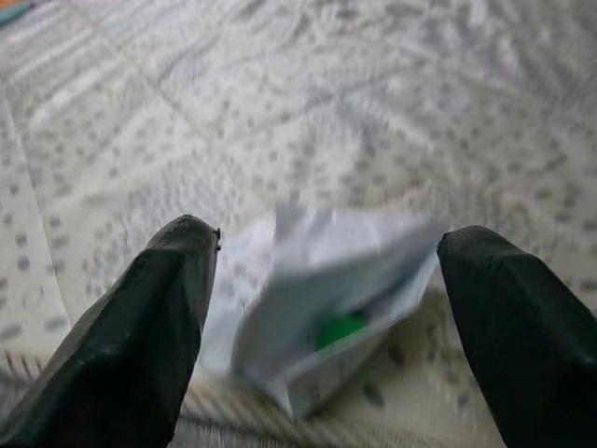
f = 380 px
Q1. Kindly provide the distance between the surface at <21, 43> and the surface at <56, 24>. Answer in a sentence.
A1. My estimate is 5.3 centimeters.

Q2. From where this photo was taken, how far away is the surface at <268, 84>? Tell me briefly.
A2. 28.8 centimeters.

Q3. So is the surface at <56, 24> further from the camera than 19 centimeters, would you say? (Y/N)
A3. Y.

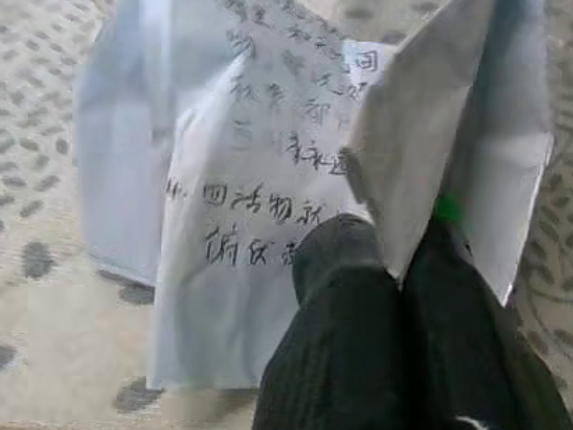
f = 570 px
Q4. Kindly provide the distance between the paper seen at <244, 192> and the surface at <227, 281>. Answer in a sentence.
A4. My estimate is 1.7 centimeters.

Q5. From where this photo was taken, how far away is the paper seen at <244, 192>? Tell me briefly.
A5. 10.6 centimeters.

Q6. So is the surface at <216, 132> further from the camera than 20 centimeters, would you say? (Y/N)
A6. N.

